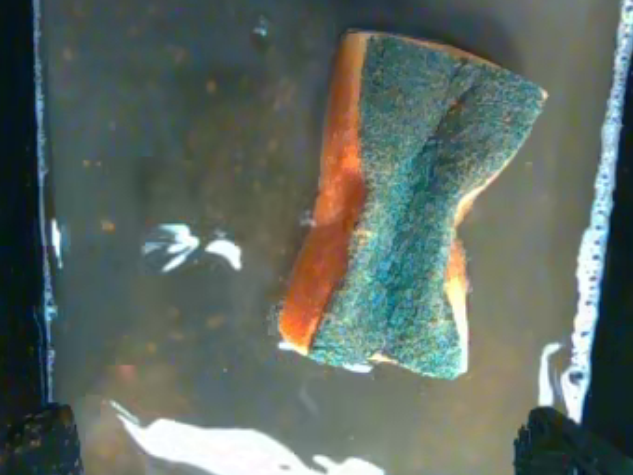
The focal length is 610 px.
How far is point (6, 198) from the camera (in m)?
0.16
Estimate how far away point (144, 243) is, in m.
0.18
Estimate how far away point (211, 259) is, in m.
0.18
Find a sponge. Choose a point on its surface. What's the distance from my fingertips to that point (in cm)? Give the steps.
Where the fingertips would meet: pixel (292, 438), depth ≈ 9.5 cm
Sponge: pixel (432, 112), depth ≈ 15.5 cm
Forward = object depth − fingertip depth = 15.5 − 9.5 = 6.0 cm
Right of the fingertips ≈ 3.5 cm
Down from the fingertips ≈ -6.2 cm
Total distance = √(forward² + right² + down²) = √(6.0² + 3.5² + (-6.2)²) = 9.3 cm
